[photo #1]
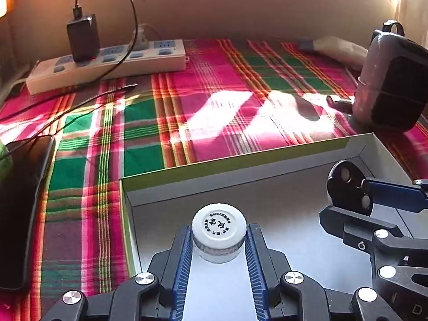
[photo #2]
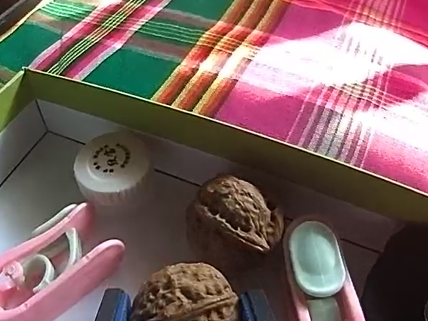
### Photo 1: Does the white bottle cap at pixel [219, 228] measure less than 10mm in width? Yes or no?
No.

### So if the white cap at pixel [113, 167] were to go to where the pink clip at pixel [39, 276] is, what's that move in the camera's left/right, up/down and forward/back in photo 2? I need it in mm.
Left by 21mm, down by 34mm, back by 15mm.

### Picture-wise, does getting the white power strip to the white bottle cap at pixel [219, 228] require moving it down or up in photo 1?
Down.

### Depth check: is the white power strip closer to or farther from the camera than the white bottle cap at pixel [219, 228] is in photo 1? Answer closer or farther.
Farther.

